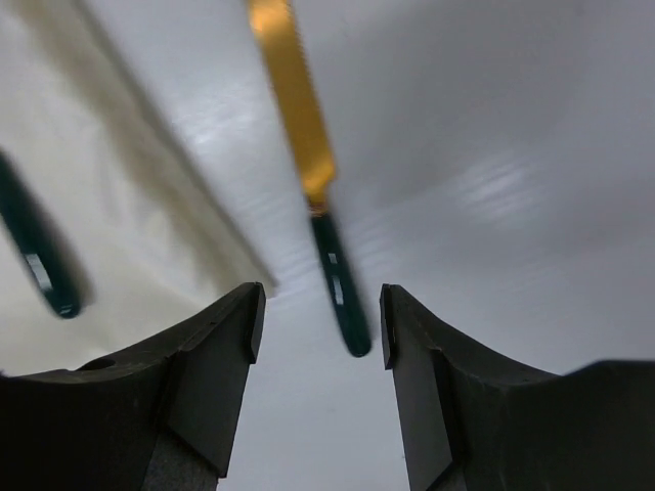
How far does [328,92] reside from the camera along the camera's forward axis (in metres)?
0.156

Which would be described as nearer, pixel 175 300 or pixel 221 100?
pixel 221 100

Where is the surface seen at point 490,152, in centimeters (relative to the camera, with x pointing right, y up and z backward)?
(6.3, 3.7, -16.4)

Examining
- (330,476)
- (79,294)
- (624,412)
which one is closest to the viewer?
(624,412)

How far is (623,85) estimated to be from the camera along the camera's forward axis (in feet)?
0.493

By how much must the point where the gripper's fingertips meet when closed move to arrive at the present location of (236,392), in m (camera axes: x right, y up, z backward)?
(-0.025, -0.027, 0.026)

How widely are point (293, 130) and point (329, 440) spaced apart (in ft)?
0.638

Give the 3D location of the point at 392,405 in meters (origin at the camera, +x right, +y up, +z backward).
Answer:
(0.033, -0.096, -0.236)

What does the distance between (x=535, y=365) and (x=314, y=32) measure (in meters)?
0.199

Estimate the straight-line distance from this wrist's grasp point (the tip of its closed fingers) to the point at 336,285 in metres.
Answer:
0.040

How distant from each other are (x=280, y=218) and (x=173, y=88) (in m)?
0.068

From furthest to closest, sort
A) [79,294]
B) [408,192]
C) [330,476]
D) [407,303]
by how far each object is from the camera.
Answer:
1. [330,476]
2. [79,294]
3. [408,192]
4. [407,303]

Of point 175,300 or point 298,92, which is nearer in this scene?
point 298,92

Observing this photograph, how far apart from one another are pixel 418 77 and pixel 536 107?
48 millimetres

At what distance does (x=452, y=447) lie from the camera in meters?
0.066

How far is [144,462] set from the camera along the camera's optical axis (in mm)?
68

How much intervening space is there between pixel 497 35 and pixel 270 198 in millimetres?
109

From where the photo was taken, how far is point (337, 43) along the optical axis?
5.82 inches

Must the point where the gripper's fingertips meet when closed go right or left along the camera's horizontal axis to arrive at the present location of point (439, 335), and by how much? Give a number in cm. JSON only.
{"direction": "right", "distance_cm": 3.0}

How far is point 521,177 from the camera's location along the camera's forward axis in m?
0.169

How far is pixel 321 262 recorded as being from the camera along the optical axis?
0.606 ft

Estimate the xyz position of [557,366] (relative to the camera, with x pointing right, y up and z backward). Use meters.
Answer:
(0.121, -0.068, -0.218)

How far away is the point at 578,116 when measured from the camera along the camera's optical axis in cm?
15.6

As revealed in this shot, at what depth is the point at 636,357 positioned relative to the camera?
21.2 cm

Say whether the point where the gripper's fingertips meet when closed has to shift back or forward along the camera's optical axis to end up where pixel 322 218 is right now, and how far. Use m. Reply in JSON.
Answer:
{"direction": "forward", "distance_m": 0.027}

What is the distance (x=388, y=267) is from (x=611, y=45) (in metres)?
0.122

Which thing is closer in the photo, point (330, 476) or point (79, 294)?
point (79, 294)
